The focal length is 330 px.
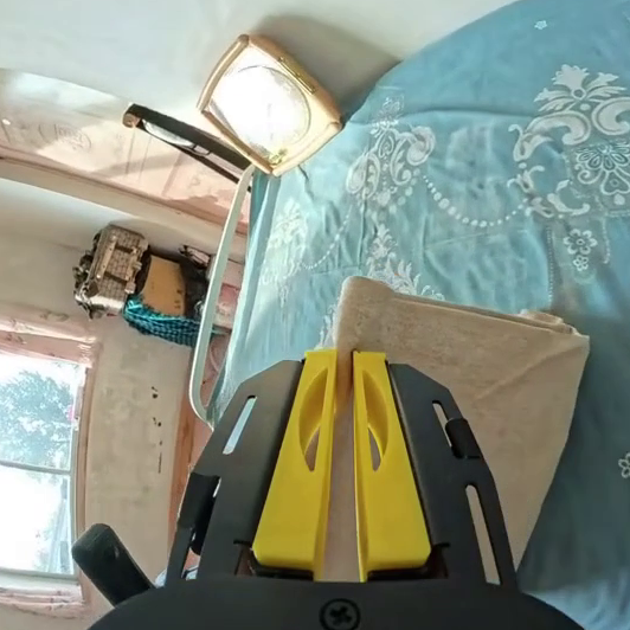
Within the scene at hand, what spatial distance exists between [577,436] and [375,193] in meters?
0.526

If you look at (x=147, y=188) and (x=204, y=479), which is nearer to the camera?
(x=204, y=479)

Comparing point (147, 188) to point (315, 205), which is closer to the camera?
point (315, 205)

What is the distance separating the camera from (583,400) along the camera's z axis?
0.240 meters

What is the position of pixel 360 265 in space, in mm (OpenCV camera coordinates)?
(81, -89, 594)

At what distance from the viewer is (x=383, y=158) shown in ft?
2.052

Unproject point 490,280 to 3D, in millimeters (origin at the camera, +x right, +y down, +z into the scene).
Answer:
(214, -48, 375)

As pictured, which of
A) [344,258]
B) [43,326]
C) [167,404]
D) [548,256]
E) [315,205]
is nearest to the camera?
[548,256]

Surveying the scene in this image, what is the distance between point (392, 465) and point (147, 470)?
316.7 cm

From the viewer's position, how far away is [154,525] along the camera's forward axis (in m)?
2.461

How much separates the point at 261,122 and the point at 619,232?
922mm

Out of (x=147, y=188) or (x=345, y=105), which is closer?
(x=345, y=105)

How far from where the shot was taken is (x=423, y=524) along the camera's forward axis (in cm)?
5.8

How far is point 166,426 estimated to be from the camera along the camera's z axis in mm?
2689

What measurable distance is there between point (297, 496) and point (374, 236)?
0.560 m

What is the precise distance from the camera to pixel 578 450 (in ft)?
0.750

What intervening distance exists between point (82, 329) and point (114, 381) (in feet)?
1.671

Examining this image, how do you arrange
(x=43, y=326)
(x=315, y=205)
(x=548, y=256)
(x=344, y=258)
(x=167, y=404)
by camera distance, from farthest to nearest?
1. (x=167, y=404)
2. (x=43, y=326)
3. (x=315, y=205)
4. (x=344, y=258)
5. (x=548, y=256)

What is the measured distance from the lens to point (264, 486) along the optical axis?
0.225 ft

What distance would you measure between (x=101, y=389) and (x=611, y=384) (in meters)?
3.060

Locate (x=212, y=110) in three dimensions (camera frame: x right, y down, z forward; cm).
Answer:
(-31.1, -62.2, 89.4)

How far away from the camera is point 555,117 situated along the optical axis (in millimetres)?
336

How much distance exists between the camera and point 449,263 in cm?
43.5
